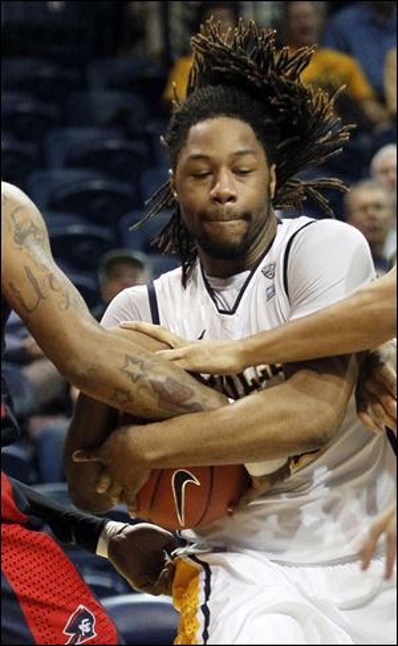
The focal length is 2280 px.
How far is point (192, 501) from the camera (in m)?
4.932
